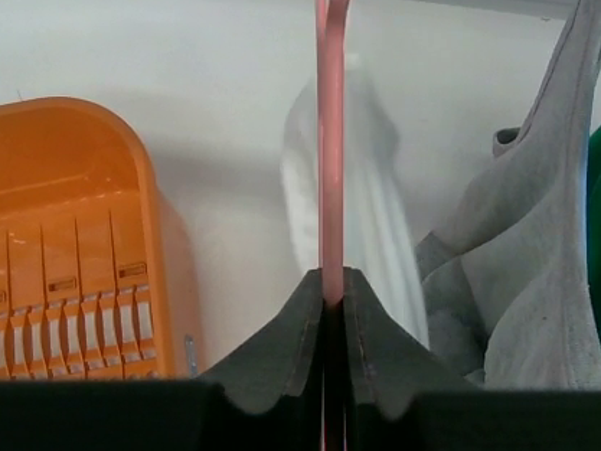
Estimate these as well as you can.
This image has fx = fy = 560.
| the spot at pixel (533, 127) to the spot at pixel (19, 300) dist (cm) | 45.0 |
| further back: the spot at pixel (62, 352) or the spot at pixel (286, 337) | spot at pixel (62, 352) |
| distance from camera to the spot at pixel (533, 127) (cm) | 28.0 |
